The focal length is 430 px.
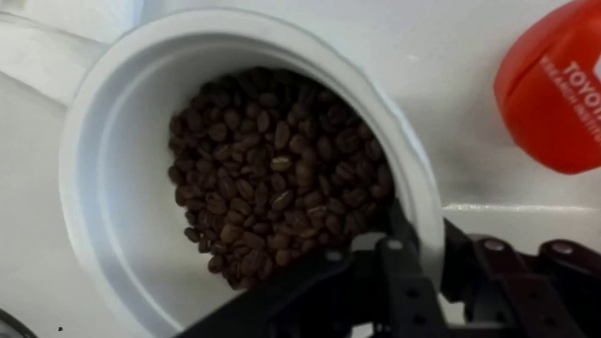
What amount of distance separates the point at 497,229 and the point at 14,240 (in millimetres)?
284

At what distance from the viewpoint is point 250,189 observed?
176mm

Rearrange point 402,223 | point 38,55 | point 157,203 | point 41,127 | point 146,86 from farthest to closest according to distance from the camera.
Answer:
point 41,127, point 38,55, point 157,203, point 146,86, point 402,223

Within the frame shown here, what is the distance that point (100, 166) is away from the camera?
17.5cm

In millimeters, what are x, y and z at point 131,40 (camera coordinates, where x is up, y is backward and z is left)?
(42, -147, 55)

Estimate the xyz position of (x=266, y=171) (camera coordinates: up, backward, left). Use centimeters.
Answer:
(-0.1, -17.2, 1.3)

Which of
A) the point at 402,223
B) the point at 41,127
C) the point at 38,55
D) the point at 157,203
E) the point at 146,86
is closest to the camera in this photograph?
the point at 402,223

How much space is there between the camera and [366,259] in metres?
0.127

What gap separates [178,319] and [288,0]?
14.2cm

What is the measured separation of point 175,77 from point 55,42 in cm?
9.2

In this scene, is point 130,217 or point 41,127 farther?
point 41,127

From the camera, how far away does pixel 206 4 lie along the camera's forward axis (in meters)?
0.196

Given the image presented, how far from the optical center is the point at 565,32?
118 mm

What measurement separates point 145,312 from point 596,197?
187 mm

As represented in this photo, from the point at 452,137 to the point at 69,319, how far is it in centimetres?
26.5

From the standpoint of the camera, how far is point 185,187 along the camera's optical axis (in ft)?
0.628

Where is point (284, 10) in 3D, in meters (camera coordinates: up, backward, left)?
(0.067, -0.185, 0.006)

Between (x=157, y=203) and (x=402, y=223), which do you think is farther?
(x=157, y=203)

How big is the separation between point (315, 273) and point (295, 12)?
11.8 cm

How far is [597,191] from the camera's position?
0.539 feet

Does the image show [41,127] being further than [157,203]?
Yes

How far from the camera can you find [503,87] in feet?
0.447

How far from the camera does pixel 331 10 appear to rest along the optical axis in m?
0.179
